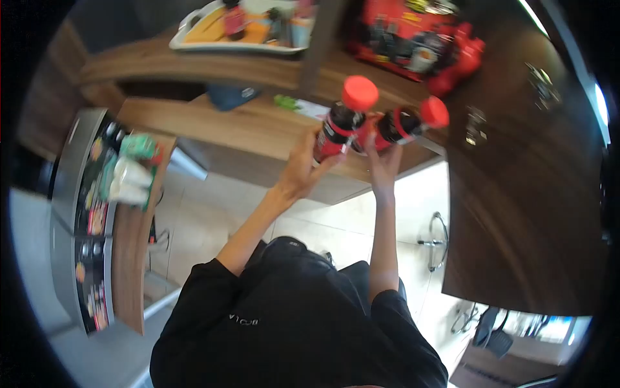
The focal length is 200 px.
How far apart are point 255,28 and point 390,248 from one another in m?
0.60

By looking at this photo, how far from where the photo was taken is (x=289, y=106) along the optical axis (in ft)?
2.48

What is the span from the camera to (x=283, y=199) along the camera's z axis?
0.33 meters

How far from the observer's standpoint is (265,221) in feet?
1.08

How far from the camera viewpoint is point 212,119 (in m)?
0.72

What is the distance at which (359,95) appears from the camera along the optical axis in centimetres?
17.0

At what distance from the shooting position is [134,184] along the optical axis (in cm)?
54.9

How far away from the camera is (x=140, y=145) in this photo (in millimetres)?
514

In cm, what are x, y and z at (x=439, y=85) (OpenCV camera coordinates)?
(33.1, -28.4, 38.8)

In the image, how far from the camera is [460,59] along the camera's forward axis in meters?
0.30

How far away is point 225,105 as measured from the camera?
2.388 feet

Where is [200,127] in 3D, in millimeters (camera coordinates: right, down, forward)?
(-483, -279, 707)

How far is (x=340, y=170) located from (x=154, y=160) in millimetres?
773

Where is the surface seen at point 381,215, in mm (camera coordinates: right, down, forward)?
(128, 43, 361)
